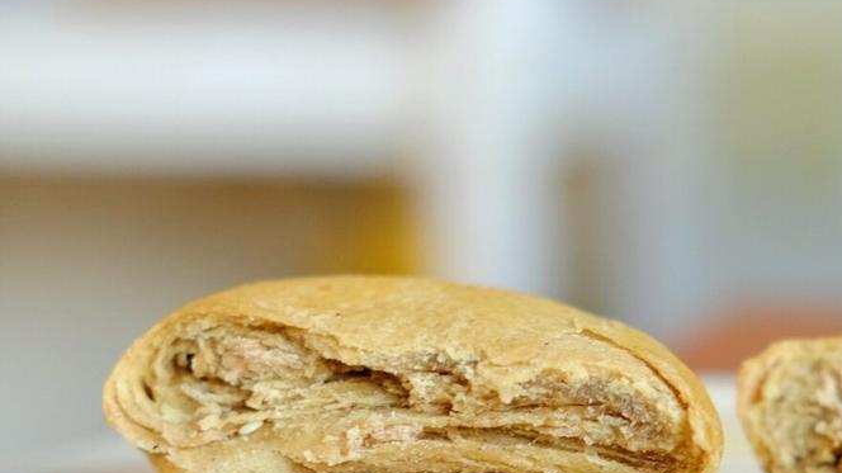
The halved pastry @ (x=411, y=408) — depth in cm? 29.3 cm
